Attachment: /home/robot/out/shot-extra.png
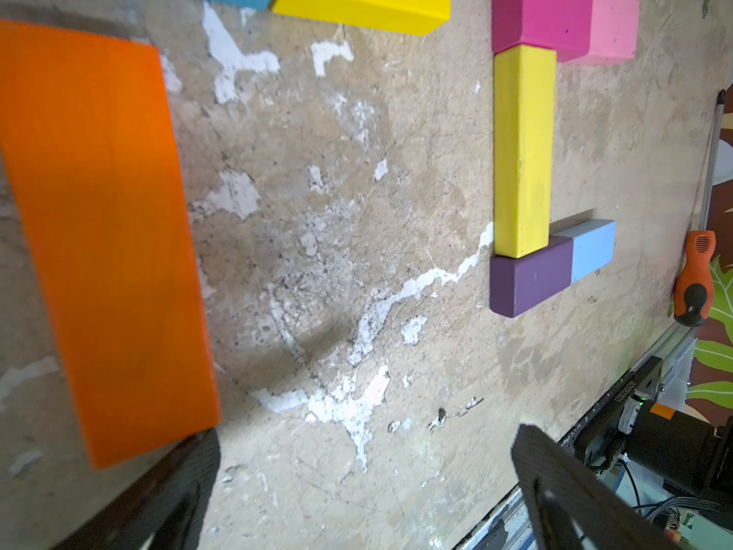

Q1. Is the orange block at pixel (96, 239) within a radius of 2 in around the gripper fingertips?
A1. No

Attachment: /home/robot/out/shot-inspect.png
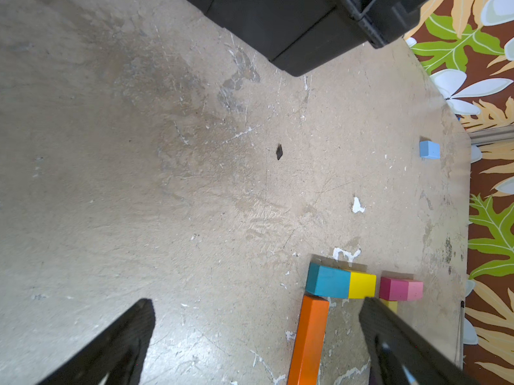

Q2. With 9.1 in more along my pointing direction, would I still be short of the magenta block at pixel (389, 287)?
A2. No

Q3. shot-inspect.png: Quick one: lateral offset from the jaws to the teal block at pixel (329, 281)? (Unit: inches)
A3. Lining my fingers up with the teal block at pixel (329, 281) takes a sideways move of 3.0 in right.

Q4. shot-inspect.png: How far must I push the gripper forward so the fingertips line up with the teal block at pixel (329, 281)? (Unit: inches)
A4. The forward offset of the teal block at pixel (329, 281) from the gripper's fingertips along the approach axis is 4.4 in.

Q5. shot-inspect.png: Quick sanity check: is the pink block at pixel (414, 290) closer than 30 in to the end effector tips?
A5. Yes

